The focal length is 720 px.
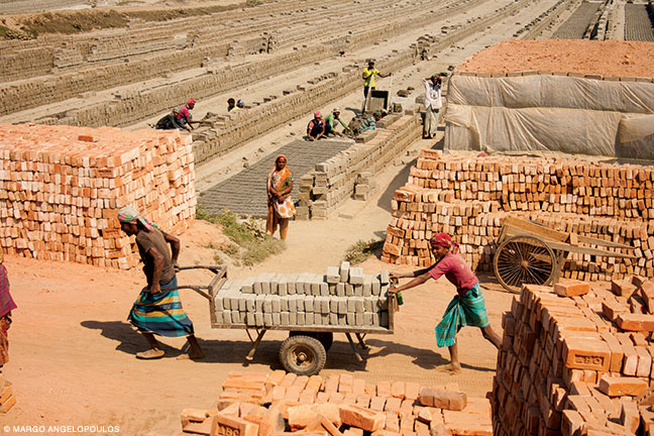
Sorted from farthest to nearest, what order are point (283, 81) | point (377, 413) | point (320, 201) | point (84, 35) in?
point (84, 35), point (283, 81), point (320, 201), point (377, 413)

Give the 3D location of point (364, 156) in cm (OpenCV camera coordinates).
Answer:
(89, -143, 1683)

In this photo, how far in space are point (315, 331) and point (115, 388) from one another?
2.06 metres

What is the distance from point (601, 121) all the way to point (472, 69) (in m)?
3.14

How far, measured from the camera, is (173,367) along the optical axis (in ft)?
25.1

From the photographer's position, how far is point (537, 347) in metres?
6.48

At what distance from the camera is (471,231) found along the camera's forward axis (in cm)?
1171

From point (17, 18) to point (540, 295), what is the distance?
35.9 metres

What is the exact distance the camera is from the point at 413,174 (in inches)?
488

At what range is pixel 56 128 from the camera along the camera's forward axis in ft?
39.7

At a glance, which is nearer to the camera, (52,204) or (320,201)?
(52,204)

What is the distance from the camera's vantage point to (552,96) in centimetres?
1579

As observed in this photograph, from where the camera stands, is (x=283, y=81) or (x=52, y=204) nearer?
(x=52, y=204)

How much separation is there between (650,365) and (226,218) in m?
8.93

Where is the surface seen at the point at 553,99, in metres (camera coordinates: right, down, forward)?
(4.99, -2.61, 15.80)

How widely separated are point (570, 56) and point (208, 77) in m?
13.2

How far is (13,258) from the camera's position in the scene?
10617 mm

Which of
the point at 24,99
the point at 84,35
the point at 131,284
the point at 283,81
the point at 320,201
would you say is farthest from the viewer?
the point at 84,35

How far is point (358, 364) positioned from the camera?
792 cm

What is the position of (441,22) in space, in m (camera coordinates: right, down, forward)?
(7.85, -13.39, 49.16)

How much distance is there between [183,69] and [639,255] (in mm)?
23893

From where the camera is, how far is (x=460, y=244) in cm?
1181

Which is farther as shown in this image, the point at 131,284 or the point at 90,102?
the point at 90,102
